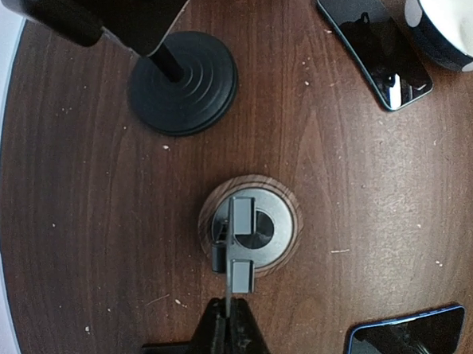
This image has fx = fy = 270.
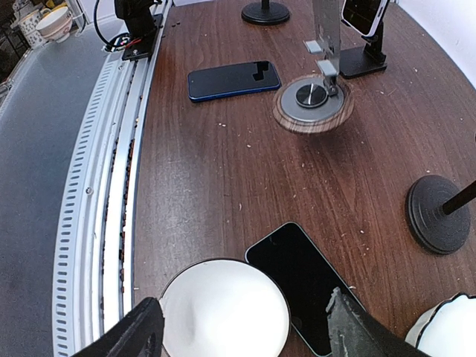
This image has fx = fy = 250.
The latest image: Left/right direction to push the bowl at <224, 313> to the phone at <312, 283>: right.
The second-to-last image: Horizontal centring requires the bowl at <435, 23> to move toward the left.
